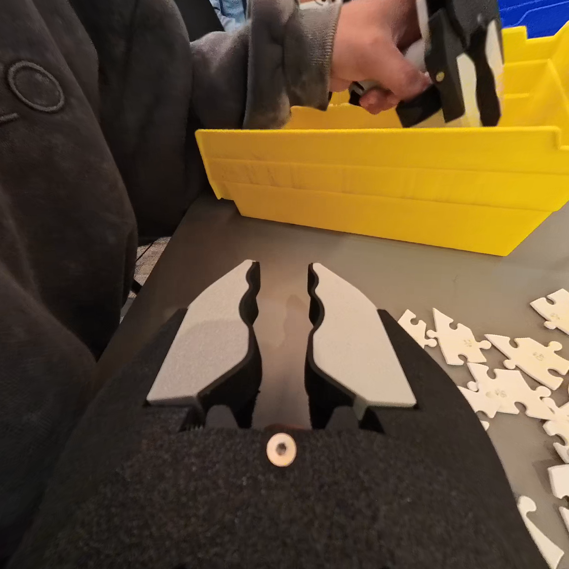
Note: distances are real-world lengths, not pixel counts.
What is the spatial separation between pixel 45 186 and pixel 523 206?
31.2 cm

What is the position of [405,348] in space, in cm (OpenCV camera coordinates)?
(3.9, 2.1, 7.7)

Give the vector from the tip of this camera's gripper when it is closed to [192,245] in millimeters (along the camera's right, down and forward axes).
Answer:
(-107, -36, 137)

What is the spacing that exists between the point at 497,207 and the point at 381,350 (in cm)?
16.8

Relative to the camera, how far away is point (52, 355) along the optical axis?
15.3cm

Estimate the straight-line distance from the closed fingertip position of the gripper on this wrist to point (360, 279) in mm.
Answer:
96

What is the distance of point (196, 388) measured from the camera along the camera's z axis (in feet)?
0.210

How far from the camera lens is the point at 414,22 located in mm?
199

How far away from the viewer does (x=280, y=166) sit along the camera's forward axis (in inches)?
8.32

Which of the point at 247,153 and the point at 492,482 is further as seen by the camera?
the point at 247,153

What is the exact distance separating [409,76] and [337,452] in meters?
0.279

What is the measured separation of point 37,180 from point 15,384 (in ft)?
0.393

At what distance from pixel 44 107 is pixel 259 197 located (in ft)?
0.537

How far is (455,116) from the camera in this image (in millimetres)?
203

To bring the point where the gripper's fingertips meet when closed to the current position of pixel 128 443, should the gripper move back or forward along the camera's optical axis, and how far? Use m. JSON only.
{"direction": "back", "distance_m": 0.090}

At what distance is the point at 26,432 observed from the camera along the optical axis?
141 mm

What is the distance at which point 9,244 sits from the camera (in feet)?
0.442

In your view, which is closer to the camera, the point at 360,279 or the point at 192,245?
the point at 360,279

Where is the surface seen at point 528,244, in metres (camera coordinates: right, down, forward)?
(0.206, -0.034, 0.202)

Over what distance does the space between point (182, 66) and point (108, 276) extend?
21.0cm

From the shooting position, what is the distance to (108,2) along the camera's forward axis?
182 millimetres

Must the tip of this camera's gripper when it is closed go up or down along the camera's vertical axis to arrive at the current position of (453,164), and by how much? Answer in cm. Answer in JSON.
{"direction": "up", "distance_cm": 6.8}

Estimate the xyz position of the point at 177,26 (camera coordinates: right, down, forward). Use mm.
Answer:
(-96, -231, 214)

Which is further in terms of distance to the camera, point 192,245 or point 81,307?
point 192,245

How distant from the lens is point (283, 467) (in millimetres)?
47

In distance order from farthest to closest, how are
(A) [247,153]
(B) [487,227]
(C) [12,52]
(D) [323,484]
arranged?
(A) [247,153] > (B) [487,227] > (C) [12,52] > (D) [323,484]

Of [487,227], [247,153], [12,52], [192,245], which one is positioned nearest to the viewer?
[12,52]
